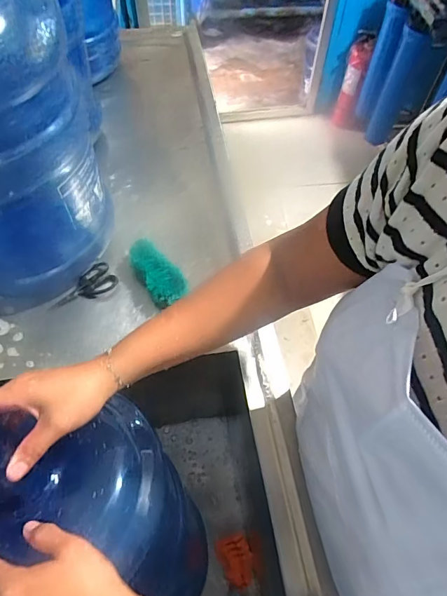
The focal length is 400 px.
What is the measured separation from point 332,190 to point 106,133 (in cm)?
162.9

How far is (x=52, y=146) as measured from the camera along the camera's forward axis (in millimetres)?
441

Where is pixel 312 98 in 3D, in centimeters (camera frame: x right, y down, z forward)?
(48.8, -108.9, 220.5)

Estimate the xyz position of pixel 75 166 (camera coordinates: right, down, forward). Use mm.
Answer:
(-182, -162, 496)

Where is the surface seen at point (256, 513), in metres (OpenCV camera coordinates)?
(0.062, 0.411, 0.770)

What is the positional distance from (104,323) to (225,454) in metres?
0.419

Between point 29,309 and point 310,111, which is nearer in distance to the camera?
point 29,309

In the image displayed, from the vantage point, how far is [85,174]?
527 mm

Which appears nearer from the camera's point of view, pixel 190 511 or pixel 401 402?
pixel 401 402

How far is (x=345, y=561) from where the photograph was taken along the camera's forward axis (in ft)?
1.104

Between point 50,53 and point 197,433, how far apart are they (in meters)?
0.711

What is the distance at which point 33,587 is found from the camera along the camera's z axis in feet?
0.974

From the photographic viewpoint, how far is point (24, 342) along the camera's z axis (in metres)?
0.570

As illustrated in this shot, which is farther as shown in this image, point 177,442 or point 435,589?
point 177,442

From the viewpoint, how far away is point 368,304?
0.300 m

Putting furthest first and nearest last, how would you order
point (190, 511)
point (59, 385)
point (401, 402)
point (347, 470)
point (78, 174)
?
point (190, 511), point (78, 174), point (59, 385), point (347, 470), point (401, 402)

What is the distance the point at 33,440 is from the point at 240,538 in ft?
1.746

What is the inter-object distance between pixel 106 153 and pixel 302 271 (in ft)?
1.769

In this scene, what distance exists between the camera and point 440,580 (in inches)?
9.04

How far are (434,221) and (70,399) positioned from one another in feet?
1.042

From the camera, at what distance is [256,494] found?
789 millimetres

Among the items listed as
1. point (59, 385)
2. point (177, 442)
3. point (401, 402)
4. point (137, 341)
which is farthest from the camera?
point (177, 442)

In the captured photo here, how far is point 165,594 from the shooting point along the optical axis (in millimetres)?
581
